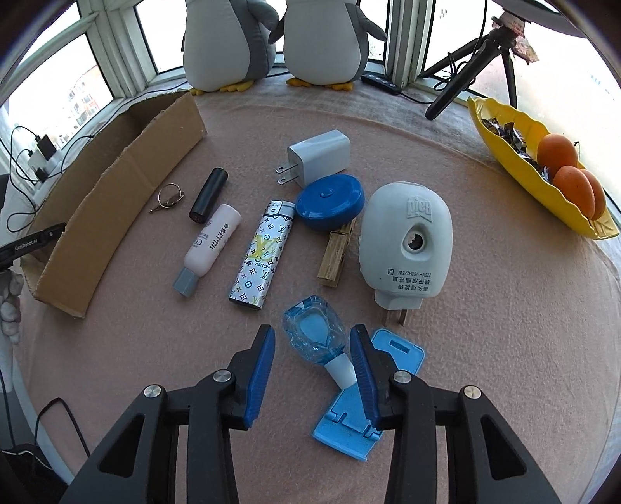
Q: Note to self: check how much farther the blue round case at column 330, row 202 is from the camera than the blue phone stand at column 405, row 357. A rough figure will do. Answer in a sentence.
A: Taking the blue phone stand at column 405, row 357 as the reference, the blue round case at column 330, row 202 is farther away by 3 cm.
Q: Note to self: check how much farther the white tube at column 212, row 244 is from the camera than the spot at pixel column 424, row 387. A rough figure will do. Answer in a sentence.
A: Taking the spot at pixel column 424, row 387 as the reference, the white tube at column 212, row 244 is farther away by 9 cm.
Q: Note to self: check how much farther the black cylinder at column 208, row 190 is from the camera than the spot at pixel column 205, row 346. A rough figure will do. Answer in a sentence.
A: Taking the spot at pixel column 205, row 346 as the reference, the black cylinder at column 208, row 190 is farther away by 4 cm.
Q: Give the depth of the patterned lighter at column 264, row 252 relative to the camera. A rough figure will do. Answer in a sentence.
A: The patterned lighter at column 264, row 252 appears at a camera distance of 16 cm.
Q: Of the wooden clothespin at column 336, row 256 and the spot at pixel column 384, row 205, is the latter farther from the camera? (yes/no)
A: No.
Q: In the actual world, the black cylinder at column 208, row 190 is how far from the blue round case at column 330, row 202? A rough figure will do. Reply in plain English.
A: Straight-line distance, the black cylinder at column 208, row 190 to the blue round case at column 330, row 202: 10 cm.
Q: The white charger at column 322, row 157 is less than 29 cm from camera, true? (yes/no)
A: Yes.
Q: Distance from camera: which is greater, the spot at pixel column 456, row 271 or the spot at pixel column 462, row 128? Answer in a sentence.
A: Comparing how far the spot at pixel column 456, row 271 and the spot at pixel column 462, row 128 are from the camera, the farther is the spot at pixel column 462, row 128.
